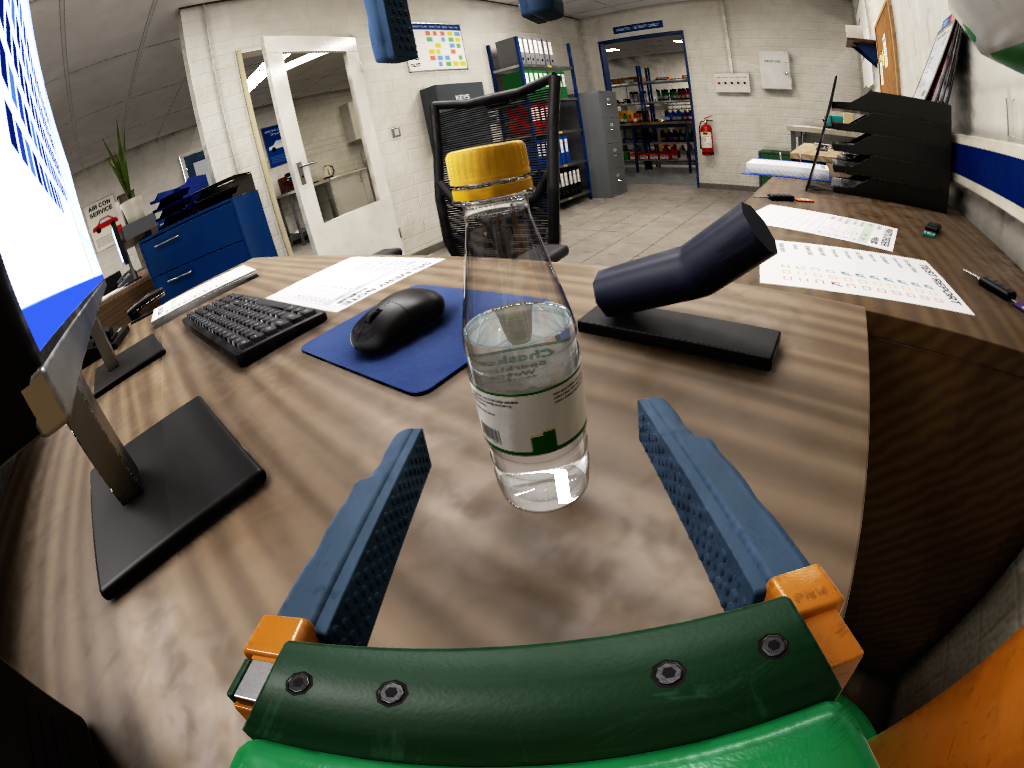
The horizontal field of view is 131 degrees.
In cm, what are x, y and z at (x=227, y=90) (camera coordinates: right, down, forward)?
(-189.3, -195.3, 209.2)

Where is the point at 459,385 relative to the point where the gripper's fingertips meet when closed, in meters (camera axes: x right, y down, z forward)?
(-0.049, -0.018, 0.181)

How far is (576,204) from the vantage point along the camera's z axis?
4.829 metres

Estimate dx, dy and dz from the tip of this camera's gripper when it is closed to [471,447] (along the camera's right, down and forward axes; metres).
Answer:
(-0.033, 0.021, 0.114)

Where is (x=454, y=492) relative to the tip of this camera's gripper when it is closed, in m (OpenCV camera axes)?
(-0.040, 0.043, 0.081)

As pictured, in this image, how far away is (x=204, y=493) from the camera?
259mm

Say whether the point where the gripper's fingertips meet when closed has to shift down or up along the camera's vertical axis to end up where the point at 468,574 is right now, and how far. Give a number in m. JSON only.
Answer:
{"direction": "down", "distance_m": 0.072}

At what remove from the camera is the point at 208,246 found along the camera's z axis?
2130 millimetres

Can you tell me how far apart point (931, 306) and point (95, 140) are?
6.456 metres

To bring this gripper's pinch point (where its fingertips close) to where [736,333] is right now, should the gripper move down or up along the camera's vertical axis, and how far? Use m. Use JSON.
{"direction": "up", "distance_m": 0.059}

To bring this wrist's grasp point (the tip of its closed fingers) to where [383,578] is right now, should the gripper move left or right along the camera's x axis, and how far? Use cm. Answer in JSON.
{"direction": "left", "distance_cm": 4.1}

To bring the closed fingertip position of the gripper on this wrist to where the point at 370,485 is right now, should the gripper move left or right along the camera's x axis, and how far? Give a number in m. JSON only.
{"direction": "left", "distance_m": 0.050}

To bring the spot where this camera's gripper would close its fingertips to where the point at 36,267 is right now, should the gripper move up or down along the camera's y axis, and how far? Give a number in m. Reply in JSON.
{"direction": "up", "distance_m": 0.059}

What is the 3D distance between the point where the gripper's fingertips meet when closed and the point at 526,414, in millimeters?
21

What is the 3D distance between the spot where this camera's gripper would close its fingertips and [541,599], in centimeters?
7.7

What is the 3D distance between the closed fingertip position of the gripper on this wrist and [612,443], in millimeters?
109

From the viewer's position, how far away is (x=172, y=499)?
257 millimetres

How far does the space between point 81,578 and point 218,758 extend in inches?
8.66

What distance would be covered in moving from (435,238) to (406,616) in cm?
400.7

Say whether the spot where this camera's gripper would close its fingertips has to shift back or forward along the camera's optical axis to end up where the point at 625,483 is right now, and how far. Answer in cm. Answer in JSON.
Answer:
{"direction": "forward", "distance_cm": 6.5}
